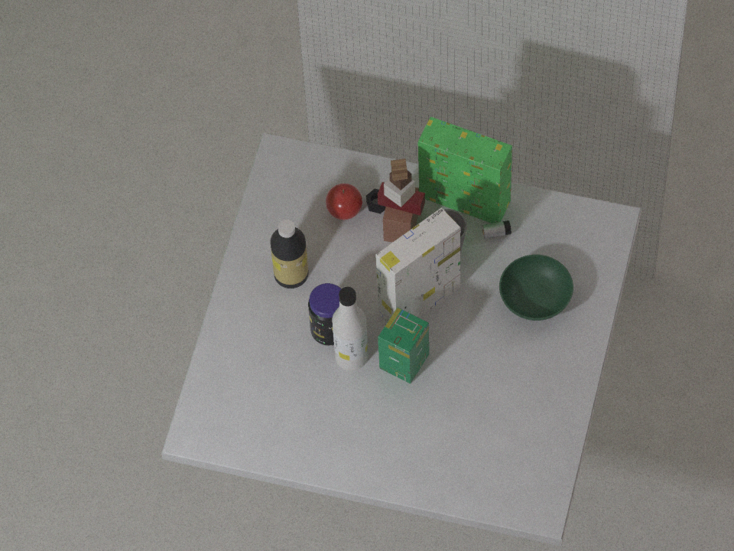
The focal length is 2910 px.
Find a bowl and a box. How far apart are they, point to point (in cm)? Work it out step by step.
Bowl: at (536, 287), depth ≈ 531.6 cm
Box: at (465, 171), depth ≈ 526.8 cm
Gap in the image plane ≈ 24.8 cm
Depth gap = 531.6 − 526.8 = 4.8 cm
Distance = √(gap in the image plane² + depth gap²) = √(24.8² + 4.8²) = 25.3 cm
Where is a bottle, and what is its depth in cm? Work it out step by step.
Pixel: (289, 255)
Opposite edges: (271, 255), (305, 252)
Apparent size = √((305 − 271)² + (255 − 252)²) = 34 px
Real size ≈ 6.2 cm
Depth = focal length × real size ÷ apparent size = 2910 × 6.2 ÷ 34 = 530.6 cm
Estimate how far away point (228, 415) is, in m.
5.211
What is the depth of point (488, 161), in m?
5.225
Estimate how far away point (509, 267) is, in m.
5.300
